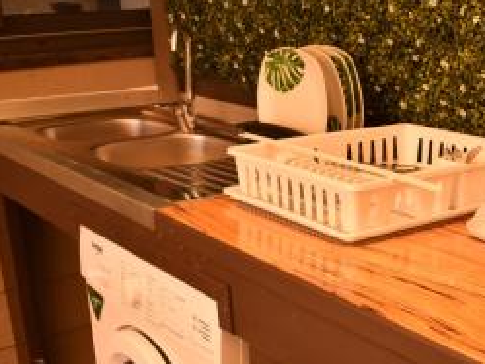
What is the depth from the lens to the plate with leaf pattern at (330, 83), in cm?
166.6
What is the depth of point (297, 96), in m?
1.696
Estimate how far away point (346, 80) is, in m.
1.695
